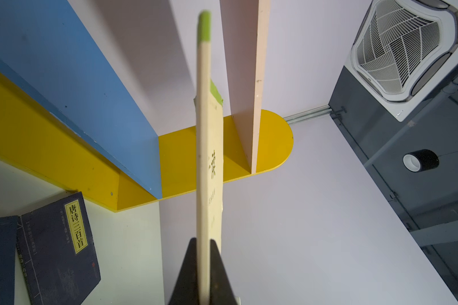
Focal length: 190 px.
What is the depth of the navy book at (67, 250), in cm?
35.4
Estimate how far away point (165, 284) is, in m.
0.764
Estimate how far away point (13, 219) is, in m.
0.283
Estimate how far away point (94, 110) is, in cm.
31.6
